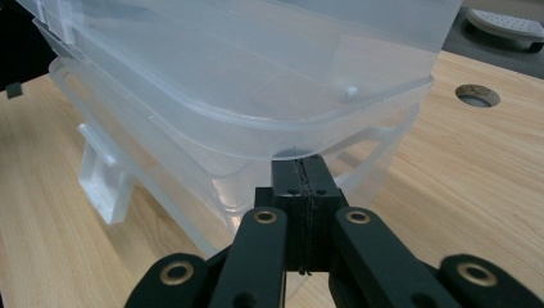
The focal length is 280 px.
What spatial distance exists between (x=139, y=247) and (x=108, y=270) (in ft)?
0.10

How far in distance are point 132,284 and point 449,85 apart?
1.433ft

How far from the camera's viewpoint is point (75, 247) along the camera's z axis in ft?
0.84

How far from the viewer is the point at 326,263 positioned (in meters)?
0.08

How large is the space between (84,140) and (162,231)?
0.19m

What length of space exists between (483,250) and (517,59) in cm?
172.3

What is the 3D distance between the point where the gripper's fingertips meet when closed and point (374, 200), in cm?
18.3

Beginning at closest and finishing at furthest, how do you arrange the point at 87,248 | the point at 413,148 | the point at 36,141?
1. the point at 87,248
2. the point at 413,148
3. the point at 36,141

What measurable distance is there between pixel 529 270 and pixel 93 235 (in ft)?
1.22

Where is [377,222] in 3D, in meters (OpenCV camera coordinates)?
(0.027, 0.017, 0.071)

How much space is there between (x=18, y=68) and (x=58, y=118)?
0.682 ft

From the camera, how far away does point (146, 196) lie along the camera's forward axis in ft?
0.95

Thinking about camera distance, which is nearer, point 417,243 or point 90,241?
point 417,243

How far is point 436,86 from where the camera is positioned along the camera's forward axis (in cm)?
37.9

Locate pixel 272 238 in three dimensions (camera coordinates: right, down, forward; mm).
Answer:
(0, 20, 65)

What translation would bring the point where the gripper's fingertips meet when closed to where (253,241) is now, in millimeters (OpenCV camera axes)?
(-13, 14, -49)

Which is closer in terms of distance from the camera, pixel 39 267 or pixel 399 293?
pixel 399 293

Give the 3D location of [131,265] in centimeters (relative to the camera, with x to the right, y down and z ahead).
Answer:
(-12.2, 9.7, 24.1)

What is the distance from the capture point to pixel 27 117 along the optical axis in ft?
1.33

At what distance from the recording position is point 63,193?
0.990 ft

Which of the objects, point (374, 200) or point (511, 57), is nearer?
point (374, 200)

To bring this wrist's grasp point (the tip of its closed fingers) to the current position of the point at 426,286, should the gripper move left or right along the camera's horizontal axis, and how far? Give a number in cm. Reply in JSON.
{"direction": "right", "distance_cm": 1.9}

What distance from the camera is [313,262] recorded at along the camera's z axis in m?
0.08

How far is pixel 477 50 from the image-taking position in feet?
4.97

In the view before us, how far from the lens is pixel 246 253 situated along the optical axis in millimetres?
60

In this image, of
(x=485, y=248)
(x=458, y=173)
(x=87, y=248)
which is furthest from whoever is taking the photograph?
(x=458, y=173)

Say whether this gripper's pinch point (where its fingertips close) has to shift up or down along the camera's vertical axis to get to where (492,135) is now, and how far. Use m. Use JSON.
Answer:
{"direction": "up", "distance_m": 0.027}
